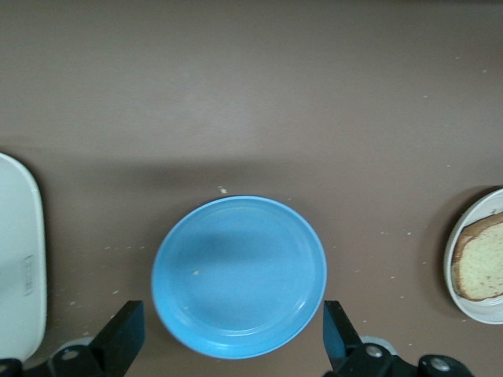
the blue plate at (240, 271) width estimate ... 0.198 meters
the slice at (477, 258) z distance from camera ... 0.398 meters
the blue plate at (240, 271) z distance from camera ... 0.364 meters
